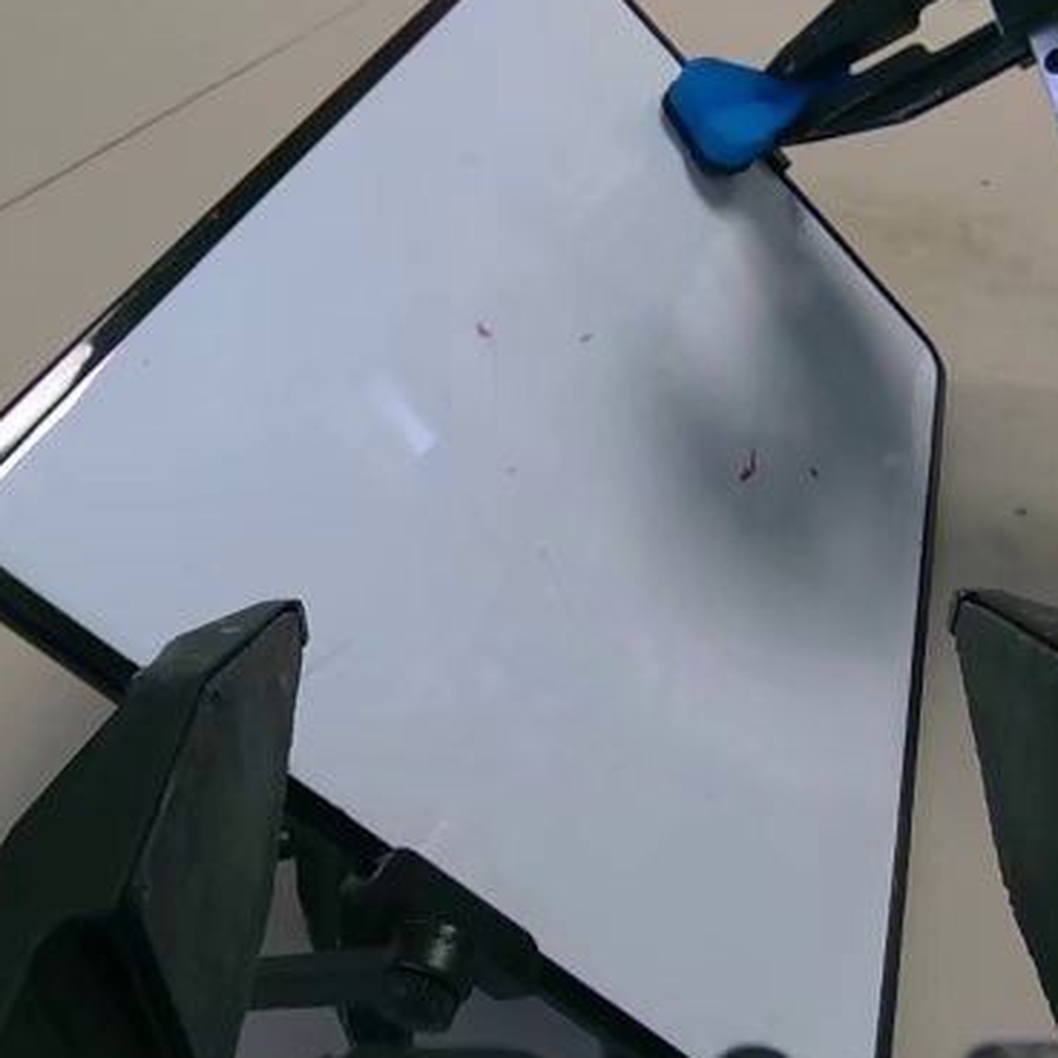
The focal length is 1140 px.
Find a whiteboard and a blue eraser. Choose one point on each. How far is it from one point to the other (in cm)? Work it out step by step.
Whiteboard: pixel (573, 426), depth ≈ 24.3 cm
Blue eraser: pixel (731, 113), depth ≈ 31.9 cm
Gap across the image ≈ 11.0 cm
Depth gap = 31.9 − 24.3 = 7.6 cm
Straight-line distance = √(gap across the image² + depth gap²) = √(11.0² + 7.6²) = 13.4 cm
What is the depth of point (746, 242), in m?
0.333
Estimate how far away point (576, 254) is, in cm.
27.0
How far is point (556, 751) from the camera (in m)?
0.203
